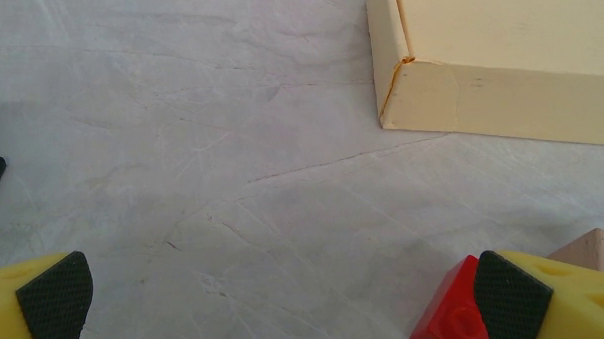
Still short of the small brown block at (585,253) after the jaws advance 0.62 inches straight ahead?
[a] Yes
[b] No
a
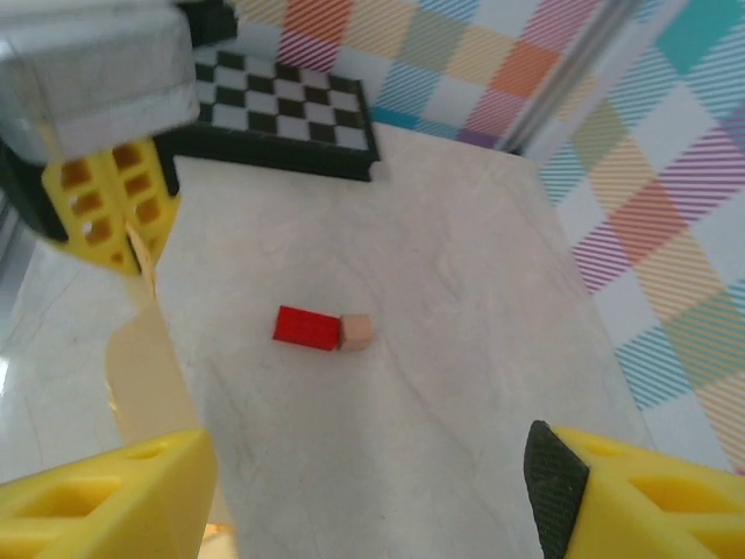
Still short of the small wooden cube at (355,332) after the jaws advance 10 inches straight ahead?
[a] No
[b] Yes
b
